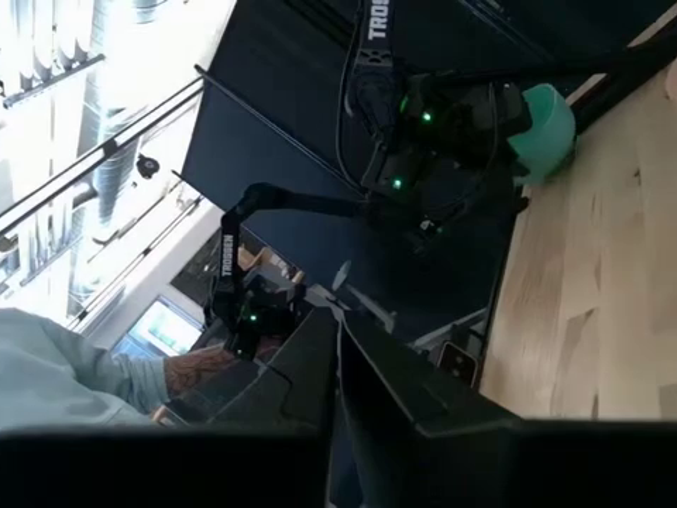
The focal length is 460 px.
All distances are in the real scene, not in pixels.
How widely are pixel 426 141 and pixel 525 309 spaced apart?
221mm

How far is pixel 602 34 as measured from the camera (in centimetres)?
141.6

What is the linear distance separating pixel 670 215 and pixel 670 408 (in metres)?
0.195

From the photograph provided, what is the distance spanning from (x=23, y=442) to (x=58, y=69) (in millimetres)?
3452

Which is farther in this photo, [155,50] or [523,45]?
[155,50]

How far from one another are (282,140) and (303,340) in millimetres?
2028

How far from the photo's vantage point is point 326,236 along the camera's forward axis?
1958mm

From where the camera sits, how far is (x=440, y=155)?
0.570m

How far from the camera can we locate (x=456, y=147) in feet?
1.837

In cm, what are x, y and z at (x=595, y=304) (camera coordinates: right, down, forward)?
(22.9, 4.5, 43.1)

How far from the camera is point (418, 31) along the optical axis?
156.4 cm

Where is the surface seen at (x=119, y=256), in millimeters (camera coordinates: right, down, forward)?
(-2036, 19, 4052)

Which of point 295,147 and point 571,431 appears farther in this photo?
point 295,147

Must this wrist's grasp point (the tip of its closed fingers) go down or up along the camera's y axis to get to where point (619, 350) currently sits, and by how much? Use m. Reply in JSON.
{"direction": "down", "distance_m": 0.056}

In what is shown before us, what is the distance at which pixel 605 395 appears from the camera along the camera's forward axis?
14.01 inches

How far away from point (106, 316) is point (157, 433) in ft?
14.792

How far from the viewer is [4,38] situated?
7.793ft

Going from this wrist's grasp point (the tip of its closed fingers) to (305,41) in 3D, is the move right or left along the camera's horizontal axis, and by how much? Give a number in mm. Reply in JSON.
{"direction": "left", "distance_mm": 132}

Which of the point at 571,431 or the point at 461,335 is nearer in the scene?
the point at 571,431

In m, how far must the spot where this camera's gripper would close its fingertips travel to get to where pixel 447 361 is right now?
0.413

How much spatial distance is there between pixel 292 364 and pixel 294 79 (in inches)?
76.65

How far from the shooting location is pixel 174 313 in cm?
412.4

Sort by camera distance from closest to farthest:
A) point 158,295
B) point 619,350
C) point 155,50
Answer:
point 619,350
point 155,50
point 158,295

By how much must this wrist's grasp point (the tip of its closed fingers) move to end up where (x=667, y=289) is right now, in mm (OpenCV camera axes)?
(252, 9, 264)

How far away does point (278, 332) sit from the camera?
0.721 meters

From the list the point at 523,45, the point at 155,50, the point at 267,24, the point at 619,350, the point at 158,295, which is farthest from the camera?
the point at 158,295

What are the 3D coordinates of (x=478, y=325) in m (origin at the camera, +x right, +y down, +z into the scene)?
(0.171, 0.088, 0.581)
